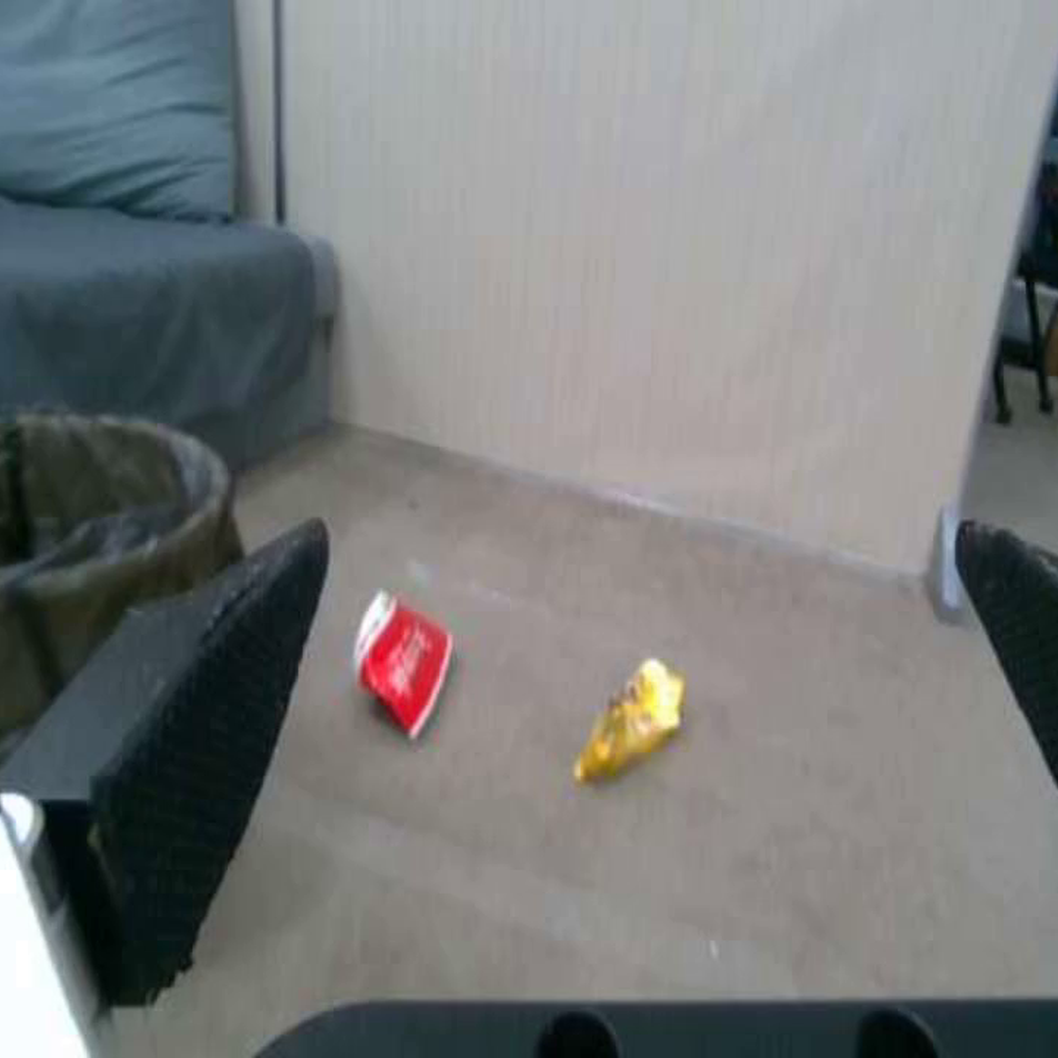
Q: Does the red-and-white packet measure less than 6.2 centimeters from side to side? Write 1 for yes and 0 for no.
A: 0
